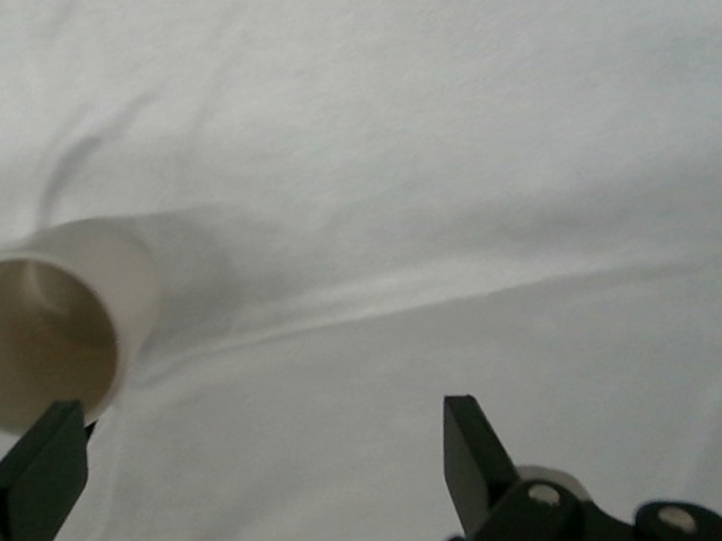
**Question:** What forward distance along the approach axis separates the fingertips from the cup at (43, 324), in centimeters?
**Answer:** About 19.4 centimeters.

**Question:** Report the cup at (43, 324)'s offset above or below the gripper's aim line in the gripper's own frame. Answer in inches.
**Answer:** It's 1.8 inches down in the gripper's frame.

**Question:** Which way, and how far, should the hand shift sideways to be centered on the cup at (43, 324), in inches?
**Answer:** Approximately 5.7 inches to the left.

